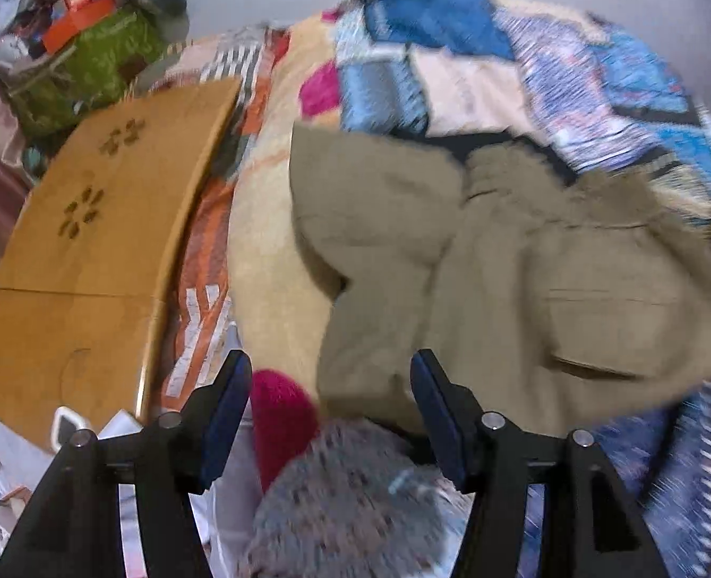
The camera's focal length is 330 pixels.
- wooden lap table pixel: [101, 262]
